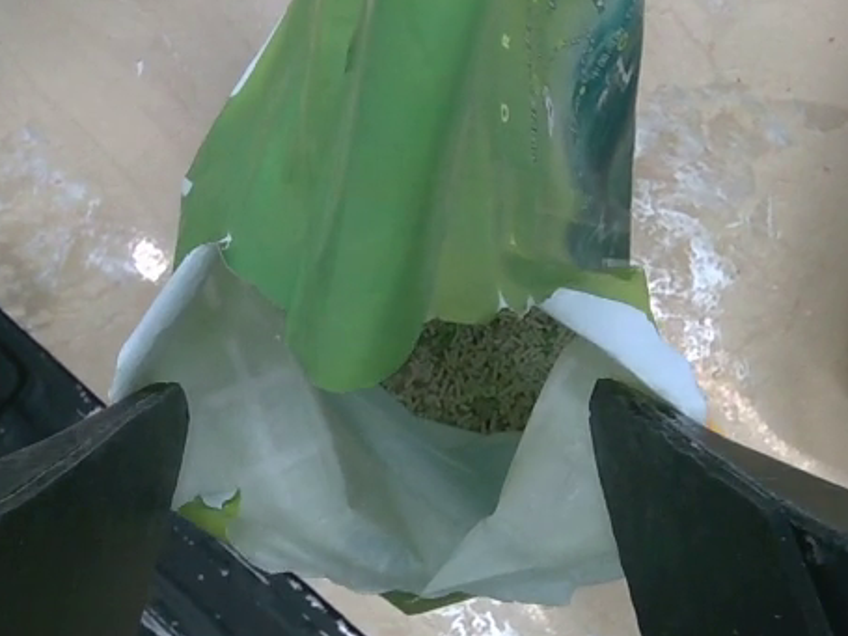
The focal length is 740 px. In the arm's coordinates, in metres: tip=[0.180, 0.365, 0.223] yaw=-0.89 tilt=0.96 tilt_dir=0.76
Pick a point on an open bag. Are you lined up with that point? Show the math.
Open bag: pixel (431, 131)
Where the gripper would land if it went straight down: (382, 398)
Error right in the image ≈ 0.013 m
Error up in the image ≈ 0.038 m
Image right, in the arm's axes = (cos(yaw), sin(yaw)) = (cos(-0.89), sin(-0.89)) = (0.629, -0.777)
Image up, in the arm's axes = (-sin(yaw), cos(yaw)) = (0.777, 0.629)
Move = error right × image right + error up × image up = 0.013 × (0.629, -0.777) + 0.038 × (0.777, 0.629) = (0.038, 0.014) m
Target = tip + move = (0.180, 0.365) + (0.038, 0.014) = (0.218, 0.379) m
Distance to move = √(0.038² + 0.014²) = 0.040 m
Lined up (within 0.02 m)? 0.040 ≥ 0.02, so no
